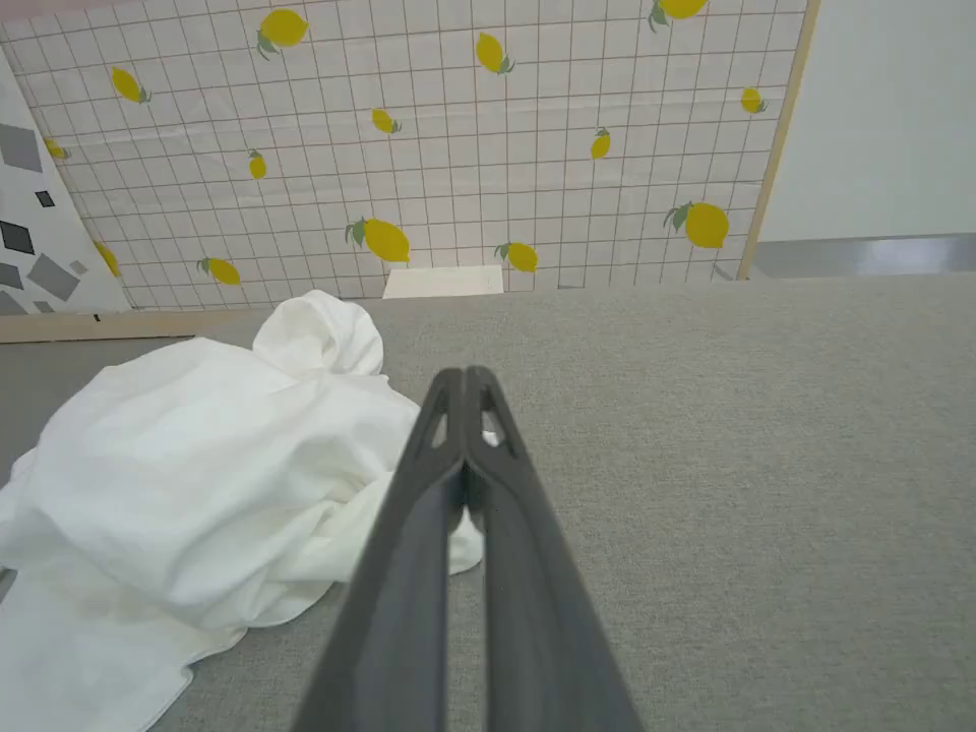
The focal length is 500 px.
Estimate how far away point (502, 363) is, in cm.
36.1
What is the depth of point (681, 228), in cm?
91.5
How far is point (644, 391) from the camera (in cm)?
32.3
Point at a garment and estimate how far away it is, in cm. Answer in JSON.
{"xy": [202, 487], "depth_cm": 18.0}
